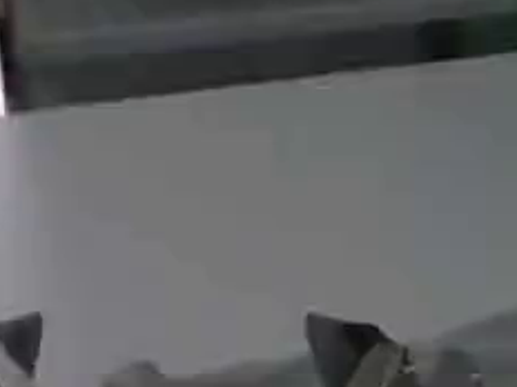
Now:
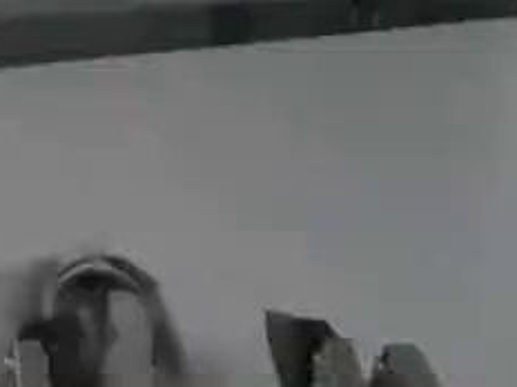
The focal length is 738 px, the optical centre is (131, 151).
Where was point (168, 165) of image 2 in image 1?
[467, 161]
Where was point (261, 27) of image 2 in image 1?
[480, 44]
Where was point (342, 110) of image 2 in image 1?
out of view
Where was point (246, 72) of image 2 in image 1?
[515, 78]
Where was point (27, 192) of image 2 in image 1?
[341, 183]
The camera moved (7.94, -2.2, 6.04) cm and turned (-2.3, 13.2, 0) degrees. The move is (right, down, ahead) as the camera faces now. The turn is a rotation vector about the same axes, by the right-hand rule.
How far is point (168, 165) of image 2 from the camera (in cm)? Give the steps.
In image 1: (467, 161)
Lens distortion: small
With the camera's turn undone = (467, 161) rotated by (2.3, -13.2, 0) degrees = (278, 132)
Shift in x = 278 - 168 = 110 px
Pixels from centre = 278 - 131 = 147 px
Depth = (focal length · move right - pixels from centre · move ahead) / shift = (738 · 7.94 - 147 · 6.04) / 110 = (5859.72 - 887.88) / 110 = 4971.84 / 110 = 45.2 cm
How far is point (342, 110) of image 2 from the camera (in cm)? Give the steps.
In image 1: out of view, so can't triangulate
Depth by eye ≈ 53.7 cm
